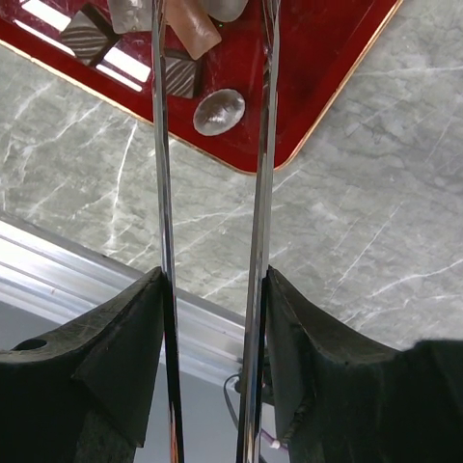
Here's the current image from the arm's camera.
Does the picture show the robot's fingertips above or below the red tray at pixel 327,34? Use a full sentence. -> In the picture, the robot's fingertips are below the red tray at pixel 327,34.
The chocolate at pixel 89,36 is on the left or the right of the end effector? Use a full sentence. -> Compared with the jaws, the chocolate at pixel 89,36 is off to the left.
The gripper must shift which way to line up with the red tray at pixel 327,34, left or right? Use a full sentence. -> To grasp the red tray at pixel 327,34, the jaws have to slide right.
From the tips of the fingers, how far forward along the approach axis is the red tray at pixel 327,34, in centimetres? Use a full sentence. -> Depth-wise, along the approach, the red tray at pixel 327,34 lies in front of the fingers by 16 cm.
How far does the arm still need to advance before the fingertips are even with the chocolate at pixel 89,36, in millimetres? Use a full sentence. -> For the fingertips to be even with the chocolate at pixel 89,36, the arm must advance 149 mm.
